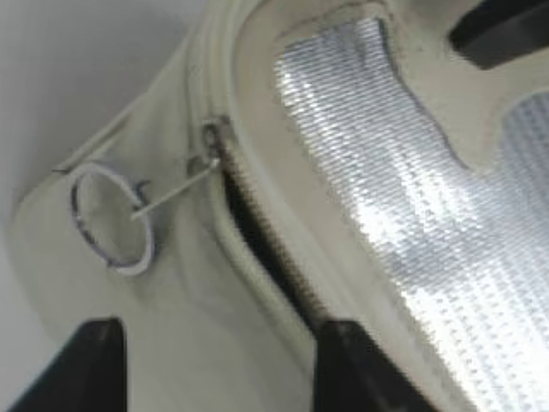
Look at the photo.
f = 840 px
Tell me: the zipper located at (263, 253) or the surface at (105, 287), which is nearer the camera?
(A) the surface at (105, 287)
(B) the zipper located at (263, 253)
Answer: (B) the zipper located at (263, 253)
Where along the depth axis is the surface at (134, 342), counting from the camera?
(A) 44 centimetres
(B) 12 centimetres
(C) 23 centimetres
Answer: (C) 23 centimetres
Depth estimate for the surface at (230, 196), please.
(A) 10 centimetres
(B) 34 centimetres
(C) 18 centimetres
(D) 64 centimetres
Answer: (C) 18 centimetres
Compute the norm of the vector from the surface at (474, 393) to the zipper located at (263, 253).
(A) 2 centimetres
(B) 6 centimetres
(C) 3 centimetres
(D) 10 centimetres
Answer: (B) 6 centimetres
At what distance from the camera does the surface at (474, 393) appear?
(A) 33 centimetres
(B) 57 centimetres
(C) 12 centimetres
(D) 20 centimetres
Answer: (D) 20 centimetres
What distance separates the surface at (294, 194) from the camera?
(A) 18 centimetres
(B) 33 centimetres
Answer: (A) 18 centimetres
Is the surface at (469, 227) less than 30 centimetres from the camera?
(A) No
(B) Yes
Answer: (B) Yes
